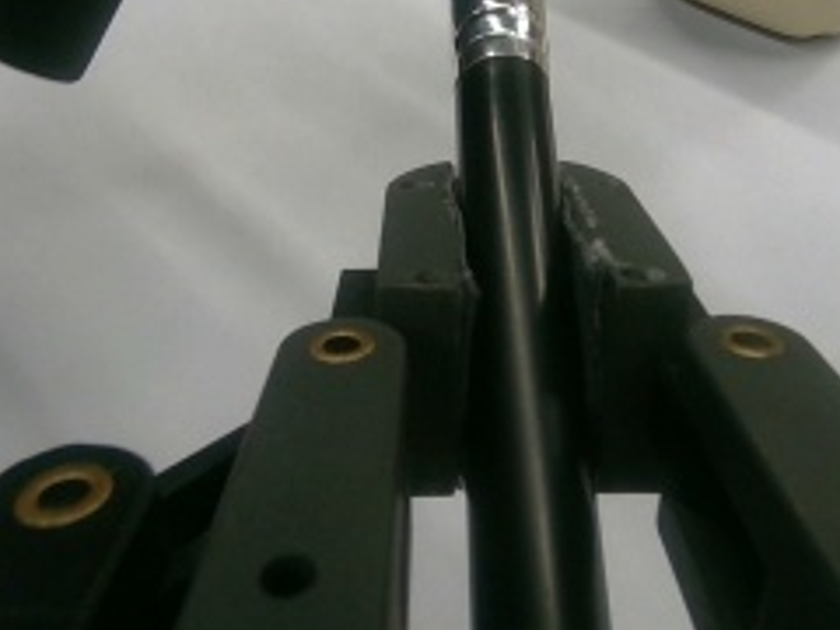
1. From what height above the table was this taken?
17.9 cm
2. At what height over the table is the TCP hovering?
8.5 cm
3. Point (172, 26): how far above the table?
0.0 cm
